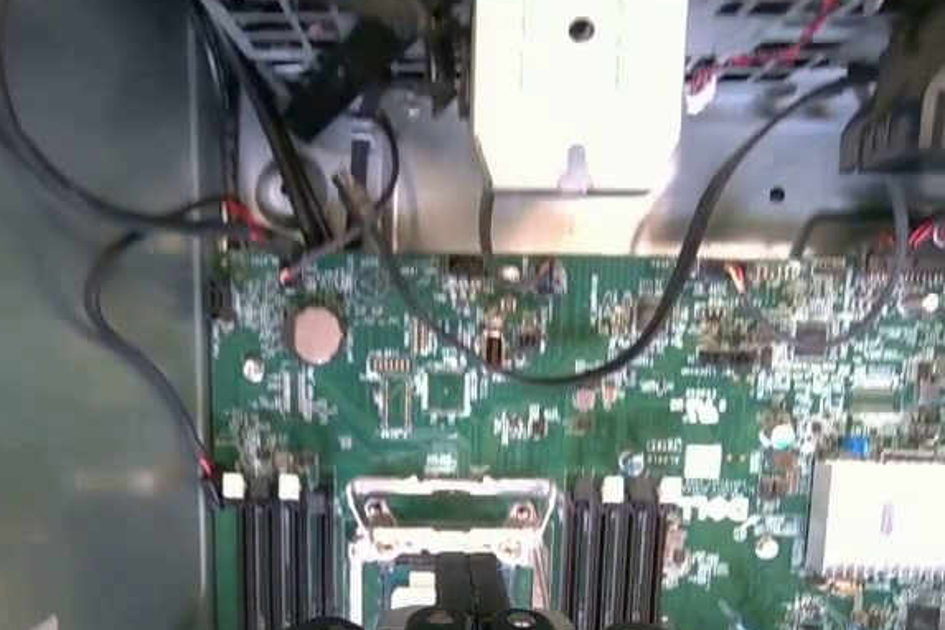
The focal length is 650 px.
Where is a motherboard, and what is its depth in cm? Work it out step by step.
Pixel: (774, 467)
Opposite edges: (225, 487), (932, 487)
Apparent size = 932 - 225 = 707 px
True size ≈ 25.6 cm
Distance from the camera = focal length × true size / apparent size = 650 × 25.6 / 707 = 23.5 cm
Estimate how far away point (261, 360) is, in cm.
24.6
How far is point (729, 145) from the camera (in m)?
0.241
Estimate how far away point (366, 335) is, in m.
0.243
